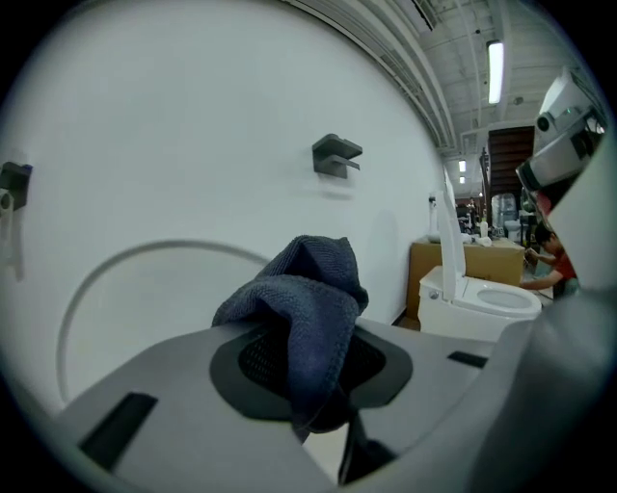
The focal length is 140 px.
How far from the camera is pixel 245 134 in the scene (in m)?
0.327

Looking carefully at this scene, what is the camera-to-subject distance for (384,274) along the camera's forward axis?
0.757 meters

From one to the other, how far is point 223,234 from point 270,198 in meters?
0.156

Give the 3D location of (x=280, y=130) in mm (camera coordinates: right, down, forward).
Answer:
(-88, -356, 382)

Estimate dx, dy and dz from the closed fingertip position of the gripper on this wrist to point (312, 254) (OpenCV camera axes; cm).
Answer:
(-0.5, -4.6, -1.2)

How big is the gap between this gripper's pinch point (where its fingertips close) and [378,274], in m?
0.719

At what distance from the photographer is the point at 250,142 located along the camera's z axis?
0.337m

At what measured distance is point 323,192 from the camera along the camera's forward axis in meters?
0.487

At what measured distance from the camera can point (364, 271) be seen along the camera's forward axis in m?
0.644

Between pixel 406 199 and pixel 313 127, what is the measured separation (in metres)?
0.862

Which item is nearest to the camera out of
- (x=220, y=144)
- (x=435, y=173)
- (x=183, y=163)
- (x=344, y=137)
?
(x=183, y=163)

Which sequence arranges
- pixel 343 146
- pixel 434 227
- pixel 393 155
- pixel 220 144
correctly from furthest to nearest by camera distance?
pixel 434 227 > pixel 393 155 > pixel 343 146 > pixel 220 144

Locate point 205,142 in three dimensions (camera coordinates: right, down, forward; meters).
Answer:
(-0.255, -0.255, 0.273)

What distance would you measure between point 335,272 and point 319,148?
48.6 cm

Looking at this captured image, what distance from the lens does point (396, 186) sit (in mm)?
833

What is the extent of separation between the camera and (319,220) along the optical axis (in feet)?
1.580

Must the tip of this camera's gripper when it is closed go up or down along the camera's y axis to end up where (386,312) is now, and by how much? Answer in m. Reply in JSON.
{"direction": "down", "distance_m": 0.385}

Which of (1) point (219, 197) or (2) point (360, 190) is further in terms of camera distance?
(2) point (360, 190)

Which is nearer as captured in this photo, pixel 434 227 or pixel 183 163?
pixel 183 163

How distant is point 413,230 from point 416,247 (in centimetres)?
16.6

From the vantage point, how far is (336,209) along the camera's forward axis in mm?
526

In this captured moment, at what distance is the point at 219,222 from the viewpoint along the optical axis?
312mm

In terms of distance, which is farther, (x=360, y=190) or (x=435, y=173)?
(x=435, y=173)

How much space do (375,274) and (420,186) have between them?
3.937 feet

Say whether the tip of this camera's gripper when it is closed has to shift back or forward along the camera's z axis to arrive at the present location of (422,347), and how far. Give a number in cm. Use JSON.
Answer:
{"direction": "back", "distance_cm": 6.5}

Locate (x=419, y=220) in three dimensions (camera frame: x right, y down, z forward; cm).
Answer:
(103.7, -21.6, 115.2)

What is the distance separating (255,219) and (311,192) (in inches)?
8.07
